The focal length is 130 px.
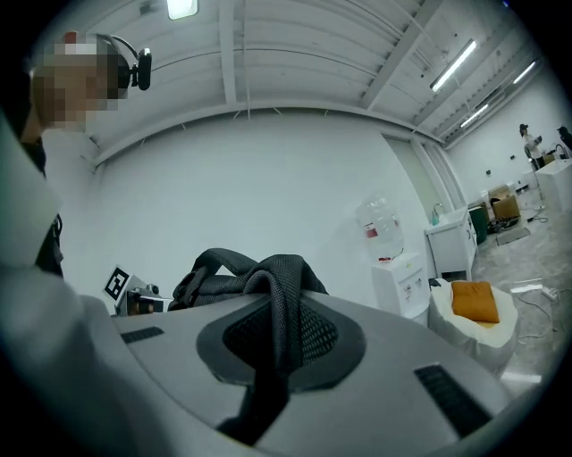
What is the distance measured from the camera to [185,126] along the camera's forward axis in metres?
1.111

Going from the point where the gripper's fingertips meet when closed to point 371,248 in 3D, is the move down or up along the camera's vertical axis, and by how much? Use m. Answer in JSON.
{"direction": "down", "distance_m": 0.124}

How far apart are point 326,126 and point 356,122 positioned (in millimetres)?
663

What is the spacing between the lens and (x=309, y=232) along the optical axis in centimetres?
104.1

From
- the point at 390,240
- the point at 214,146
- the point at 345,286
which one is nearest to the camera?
the point at 390,240

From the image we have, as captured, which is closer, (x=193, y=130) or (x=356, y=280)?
(x=356, y=280)

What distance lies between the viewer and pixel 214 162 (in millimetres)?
1073

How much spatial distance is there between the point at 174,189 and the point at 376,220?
1605 millimetres

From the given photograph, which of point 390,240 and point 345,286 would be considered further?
point 345,286

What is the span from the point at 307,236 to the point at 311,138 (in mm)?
1096

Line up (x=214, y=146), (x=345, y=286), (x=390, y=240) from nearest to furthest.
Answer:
(x=390, y=240) < (x=345, y=286) < (x=214, y=146)

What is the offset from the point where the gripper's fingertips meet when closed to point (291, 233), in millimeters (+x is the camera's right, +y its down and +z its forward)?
(43, 4, 908)

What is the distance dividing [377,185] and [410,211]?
1.942 ft

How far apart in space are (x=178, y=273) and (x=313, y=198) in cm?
120.1

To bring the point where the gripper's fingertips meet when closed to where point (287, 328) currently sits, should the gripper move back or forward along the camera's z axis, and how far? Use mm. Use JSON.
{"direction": "back", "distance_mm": 24}

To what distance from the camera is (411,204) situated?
54.29 inches

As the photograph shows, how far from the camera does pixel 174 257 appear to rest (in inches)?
31.98

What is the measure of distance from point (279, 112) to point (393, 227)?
168.1 centimetres

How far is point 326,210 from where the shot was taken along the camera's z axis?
1.118 m

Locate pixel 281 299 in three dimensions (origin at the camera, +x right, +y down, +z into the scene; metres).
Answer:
(-0.004, 0.052, 0.089)

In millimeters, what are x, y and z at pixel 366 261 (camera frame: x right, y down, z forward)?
(689, 313, 1054)

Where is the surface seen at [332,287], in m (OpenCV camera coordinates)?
(0.349, 0.473, 0.951)

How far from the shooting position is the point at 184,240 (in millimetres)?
861

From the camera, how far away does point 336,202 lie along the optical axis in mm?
1159

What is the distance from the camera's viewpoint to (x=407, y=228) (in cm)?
125.5

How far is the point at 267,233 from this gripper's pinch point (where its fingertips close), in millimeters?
889

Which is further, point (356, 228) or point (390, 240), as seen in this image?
point (356, 228)
